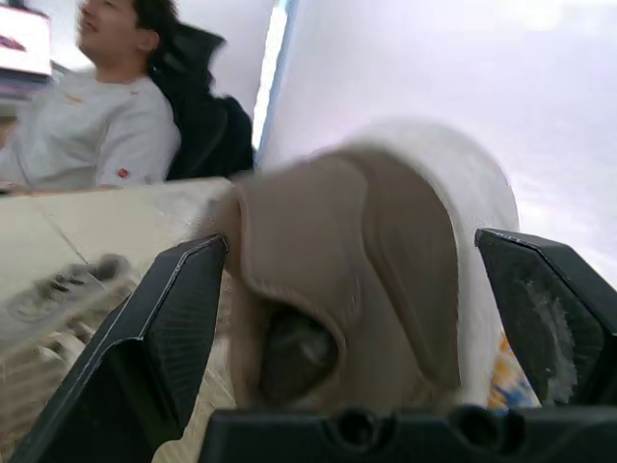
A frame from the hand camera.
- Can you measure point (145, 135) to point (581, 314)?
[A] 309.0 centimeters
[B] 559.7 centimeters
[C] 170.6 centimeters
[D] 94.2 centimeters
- D
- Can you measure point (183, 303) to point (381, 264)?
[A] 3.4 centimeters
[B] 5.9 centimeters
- B
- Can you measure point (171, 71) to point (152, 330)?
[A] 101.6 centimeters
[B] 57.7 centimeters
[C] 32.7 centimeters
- A
